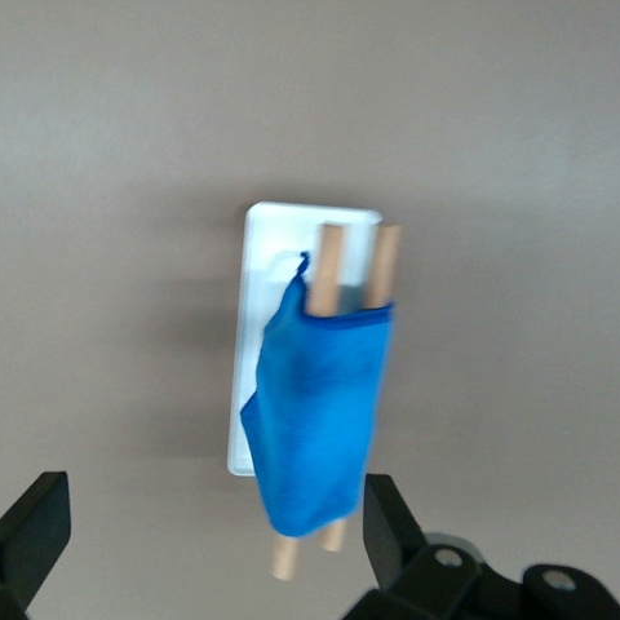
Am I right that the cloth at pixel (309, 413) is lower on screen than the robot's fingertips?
No.
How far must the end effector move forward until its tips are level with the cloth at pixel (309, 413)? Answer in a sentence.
The cloth at pixel (309, 413) lies ahead of the gripper tips, along the gripper axis, by 139 millimeters.
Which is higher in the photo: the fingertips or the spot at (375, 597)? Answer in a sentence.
The fingertips are higher in the photo.
